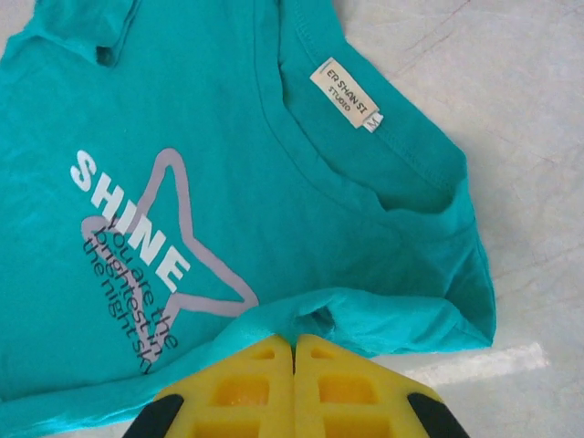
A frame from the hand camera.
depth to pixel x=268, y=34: 21.0 cm
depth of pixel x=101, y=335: 33.1 cm
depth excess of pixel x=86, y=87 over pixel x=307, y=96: 7.6 cm
